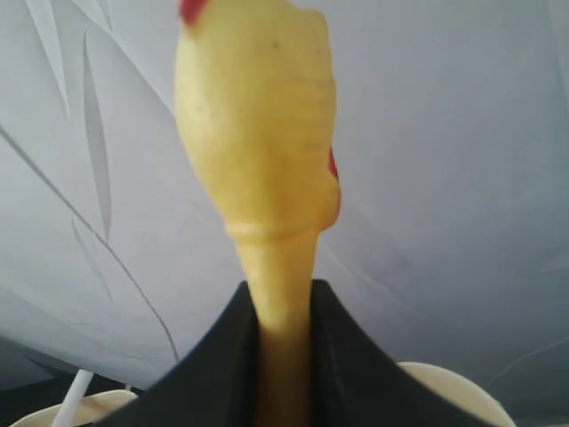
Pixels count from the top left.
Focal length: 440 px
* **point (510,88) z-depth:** 28.8 cm.
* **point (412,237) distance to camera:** 37.9 cm.
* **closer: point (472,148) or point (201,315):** Point (472,148).
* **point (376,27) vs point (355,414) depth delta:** 21.4 cm.
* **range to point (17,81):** 33.4 cm.
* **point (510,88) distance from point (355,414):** 28.4 cm.
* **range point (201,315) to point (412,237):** 25.2 cm.
